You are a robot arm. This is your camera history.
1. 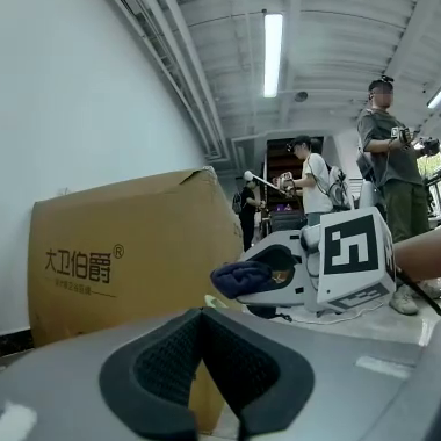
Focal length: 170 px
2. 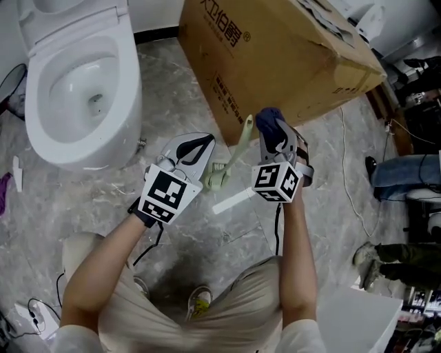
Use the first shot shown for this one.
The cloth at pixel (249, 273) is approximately 44 millimetres in width.
